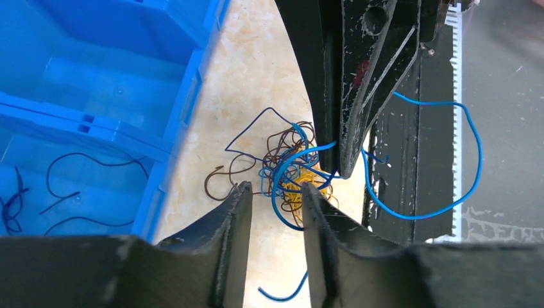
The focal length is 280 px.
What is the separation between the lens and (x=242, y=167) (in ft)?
1.237

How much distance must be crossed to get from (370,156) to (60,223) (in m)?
0.413

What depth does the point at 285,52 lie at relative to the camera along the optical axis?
16.58 inches

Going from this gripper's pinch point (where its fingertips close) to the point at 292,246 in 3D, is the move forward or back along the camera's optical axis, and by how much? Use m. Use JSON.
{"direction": "forward", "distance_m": 0.209}

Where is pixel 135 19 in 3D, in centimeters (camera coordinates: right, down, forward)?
(-16.6, -15.9, 32.4)

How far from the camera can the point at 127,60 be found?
1.305 feet

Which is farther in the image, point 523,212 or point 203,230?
point 523,212

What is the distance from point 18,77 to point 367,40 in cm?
44.4

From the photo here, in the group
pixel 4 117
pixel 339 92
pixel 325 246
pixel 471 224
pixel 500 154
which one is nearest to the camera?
pixel 325 246

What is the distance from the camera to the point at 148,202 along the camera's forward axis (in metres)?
0.306

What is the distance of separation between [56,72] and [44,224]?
0.209 meters

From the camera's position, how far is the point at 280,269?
35.1 cm

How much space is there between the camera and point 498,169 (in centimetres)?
39.4

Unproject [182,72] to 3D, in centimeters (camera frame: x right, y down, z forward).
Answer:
(-13.5, -11.7, 39.8)

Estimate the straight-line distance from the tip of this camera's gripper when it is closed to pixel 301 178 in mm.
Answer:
220

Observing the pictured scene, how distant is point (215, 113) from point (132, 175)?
13.8 centimetres

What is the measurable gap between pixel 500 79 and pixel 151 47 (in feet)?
1.720

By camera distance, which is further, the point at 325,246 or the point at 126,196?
the point at 126,196

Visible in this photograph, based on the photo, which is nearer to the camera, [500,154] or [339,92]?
[339,92]

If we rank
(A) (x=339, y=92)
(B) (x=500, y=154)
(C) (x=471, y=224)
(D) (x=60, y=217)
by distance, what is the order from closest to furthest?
(A) (x=339, y=92) < (D) (x=60, y=217) < (C) (x=471, y=224) < (B) (x=500, y=154)

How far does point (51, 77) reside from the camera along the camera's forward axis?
1.261 ft

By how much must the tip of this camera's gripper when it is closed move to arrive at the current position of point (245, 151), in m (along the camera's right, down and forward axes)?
(-0.043, -0.023, 0.233)

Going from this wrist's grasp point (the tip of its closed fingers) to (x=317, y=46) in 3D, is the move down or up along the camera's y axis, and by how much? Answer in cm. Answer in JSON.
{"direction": "up", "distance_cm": 6.3}

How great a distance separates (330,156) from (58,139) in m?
0.354

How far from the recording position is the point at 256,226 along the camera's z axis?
1.185 ft

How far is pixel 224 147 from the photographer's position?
38.2 cm

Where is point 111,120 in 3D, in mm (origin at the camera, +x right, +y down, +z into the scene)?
(-160, -32, 266)
